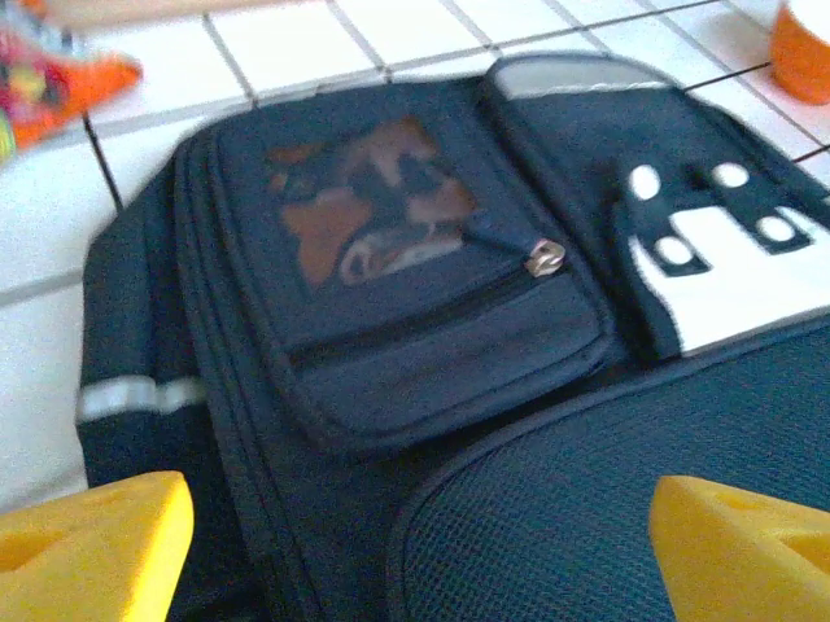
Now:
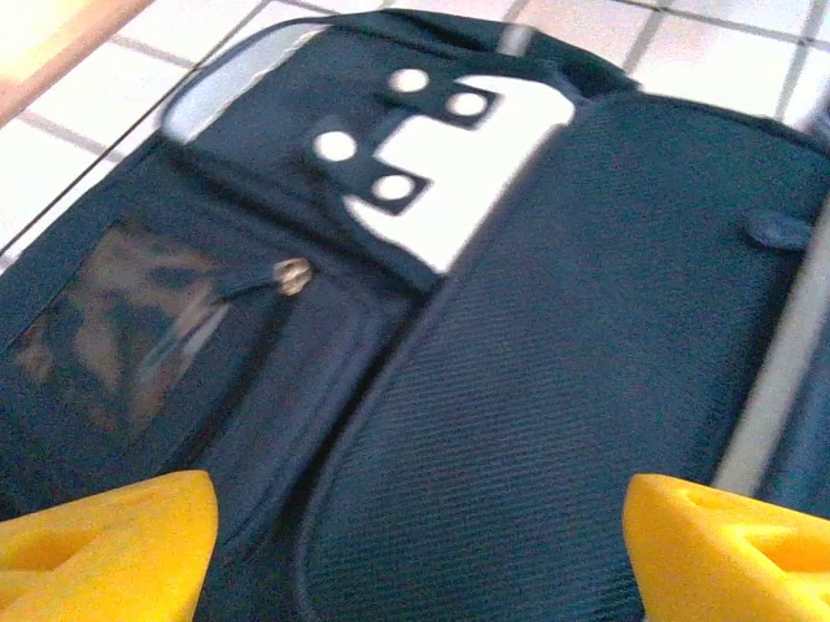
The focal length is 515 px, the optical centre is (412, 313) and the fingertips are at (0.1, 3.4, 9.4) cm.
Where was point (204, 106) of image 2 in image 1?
[535, 79]
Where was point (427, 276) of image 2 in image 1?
[671, 347]
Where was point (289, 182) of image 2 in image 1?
[580, 185]
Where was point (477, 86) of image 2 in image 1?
[795, 221]
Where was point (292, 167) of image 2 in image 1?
[588, 175]
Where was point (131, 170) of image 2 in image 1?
[440, 86]
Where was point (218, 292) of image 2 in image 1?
[462, 225]
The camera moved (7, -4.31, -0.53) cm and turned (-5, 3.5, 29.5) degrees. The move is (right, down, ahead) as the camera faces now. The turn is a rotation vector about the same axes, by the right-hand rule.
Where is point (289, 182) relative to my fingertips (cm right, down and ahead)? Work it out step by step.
In image 1: (580, 185)
Lens distortion: small
Without the rotation = (580, 185) rotated by (5, -3.5, -29.5) degrees = (455, 80)
Disparity in x = 455 - 289 = 166 px
Pixels from centre = 455 - 412 = 43 px
Depth = (focal length * move right - pixels from centre * move ahead) / disparity = (515 * 7 - 43 * (-0.53)) / 166 = (3605 - (-22.79)) / 166 = 3627.79 / 166 = 21.9 cm
Right of the camera = (x - centre x) * depth / focal length = (289 - 412) * 21.9 / 515 = -5.2 cm
Down from the camera = (y - centre y) * depth / focal length = (182 - 313) * 21.9 / 515 = -5.6 cm
From the fingertips = (right, down, depth) - fingertips = (-5.2, -5.6, 21.9) - (0.1, 3.4, 9.4) = (-5.3, -9.0, 12.5) cm
Between the fingers? no
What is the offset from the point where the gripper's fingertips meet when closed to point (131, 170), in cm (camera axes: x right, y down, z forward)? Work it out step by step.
In image 1: (440, 86)
Lens distortion: small
Without the rotation = (440, 86) rotated by (5, -3.5, -29.5) degrees = (278, 55)
Disparity in x = 278 - 131 = 147 px
Pixels from centre = 278 - 412 = -134 px
Depth = (focal length * move right - pixels from centre * move ahead) / disparity = (515 * 7 - (-134) * (-0.53)) / 147 = (3605 - 71.02) / 147 = 3533.98 / 147 = 24.0 cm
Right of the camera ≈ -13.3 cm
Down from the camera ≈ -6.8 cm
From the fingertips = (right, down, depth) - fingertips = (-13.3, -6.8, 24.0) - (0.1, 3.4, 9.4) = (-13.4, -10.2, 14.6) cm
Between the fingers? no
